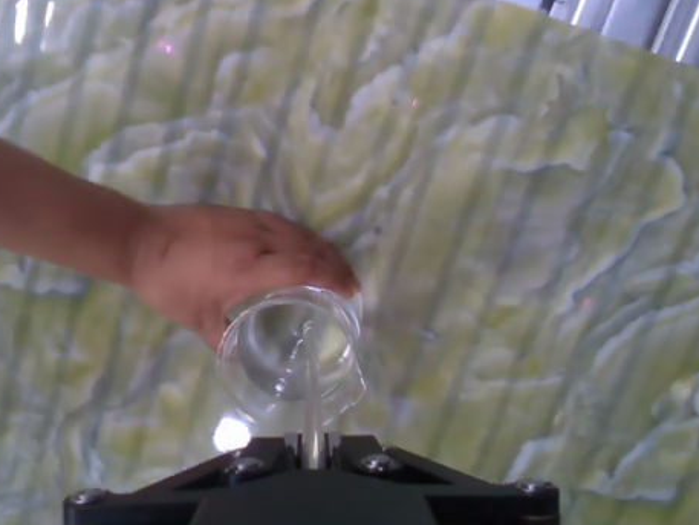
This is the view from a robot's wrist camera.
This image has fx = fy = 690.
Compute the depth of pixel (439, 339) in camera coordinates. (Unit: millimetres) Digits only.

566

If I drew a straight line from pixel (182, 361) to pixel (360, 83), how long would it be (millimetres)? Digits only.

272

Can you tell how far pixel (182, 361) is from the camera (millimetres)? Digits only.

583

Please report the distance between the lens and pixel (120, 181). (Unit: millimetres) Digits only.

552

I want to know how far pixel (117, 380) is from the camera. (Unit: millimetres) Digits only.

589

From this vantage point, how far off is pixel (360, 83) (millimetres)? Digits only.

526

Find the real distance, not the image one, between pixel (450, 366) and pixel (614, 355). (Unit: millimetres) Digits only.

129

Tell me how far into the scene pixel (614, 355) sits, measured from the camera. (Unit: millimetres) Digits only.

562

